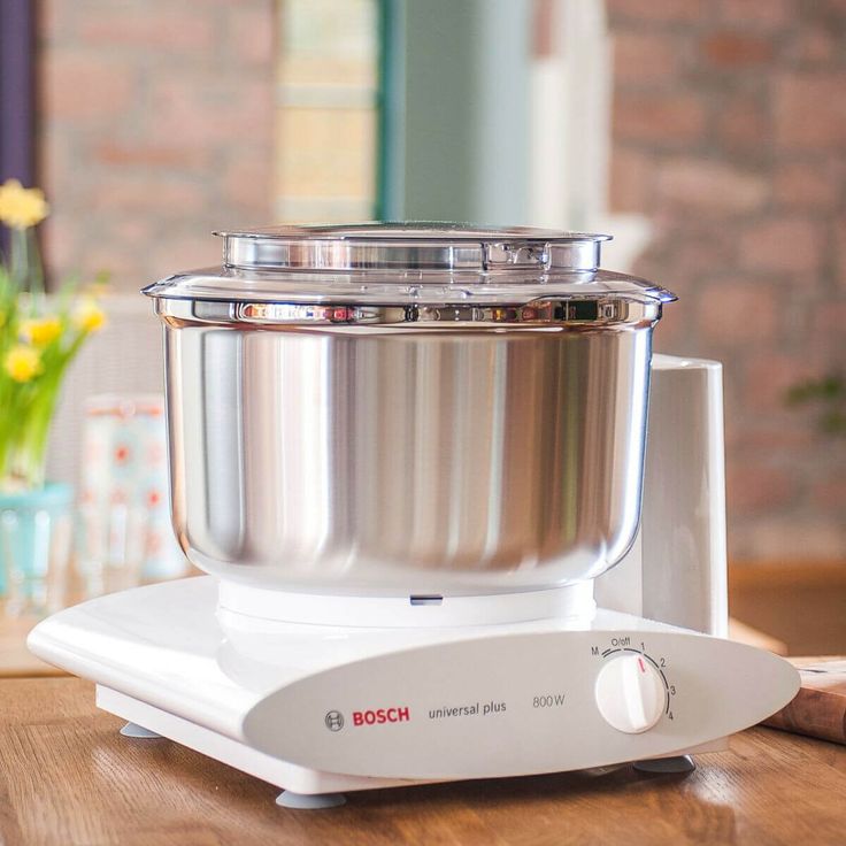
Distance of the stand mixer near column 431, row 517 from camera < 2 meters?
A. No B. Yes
B
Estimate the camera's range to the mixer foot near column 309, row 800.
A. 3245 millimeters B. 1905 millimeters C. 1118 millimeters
C
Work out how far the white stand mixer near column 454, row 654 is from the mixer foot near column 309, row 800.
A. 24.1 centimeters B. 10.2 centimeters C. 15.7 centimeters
B
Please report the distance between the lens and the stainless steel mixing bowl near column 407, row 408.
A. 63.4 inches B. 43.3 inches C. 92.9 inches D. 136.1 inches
B
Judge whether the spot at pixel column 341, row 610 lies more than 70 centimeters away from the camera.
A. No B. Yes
B
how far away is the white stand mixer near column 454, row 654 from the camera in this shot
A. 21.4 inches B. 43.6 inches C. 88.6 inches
B
